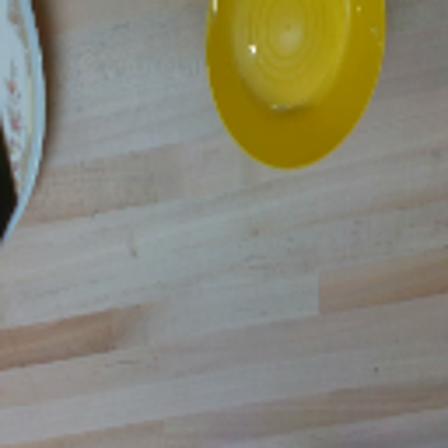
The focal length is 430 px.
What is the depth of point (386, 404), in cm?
44.0
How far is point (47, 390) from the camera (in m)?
0.44
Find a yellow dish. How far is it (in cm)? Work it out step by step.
Pixel: (288, 78)
Edges: (211, 84), (372, 84)
Apparent span = 372 - 211 = 161 px
Physical span ≈ 11.3 cm
Distance from the camera = focal length × physical span / apparent span = 430 × 11.3 / 161 = 30.2 cm
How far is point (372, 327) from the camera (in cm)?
41.0
